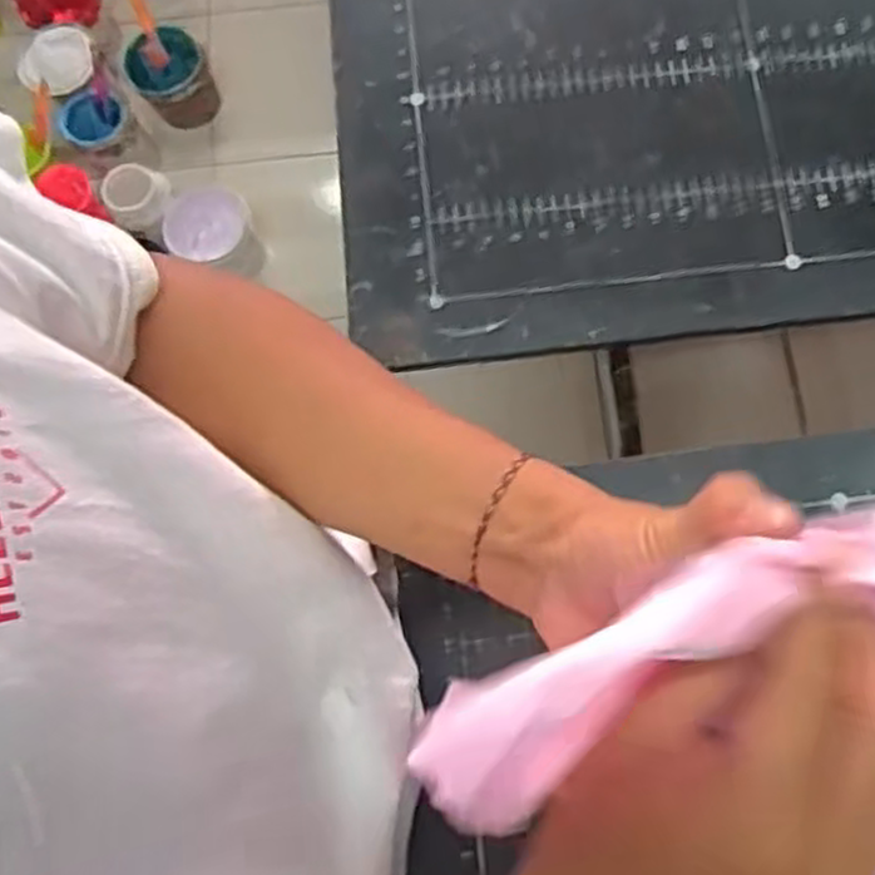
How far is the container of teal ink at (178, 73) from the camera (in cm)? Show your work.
Opposite edges: (136, 35), (215, 119)
Physical size ≈ 19.5 cm
Size in the image = √((215 − 136)² + (119 − 35)²) = 115 px
Focal length ≈ 930 px
Depth = focal length × physical size ÷ size in the image = 930 × 19.5 ÷ 115 = 157.7 cm
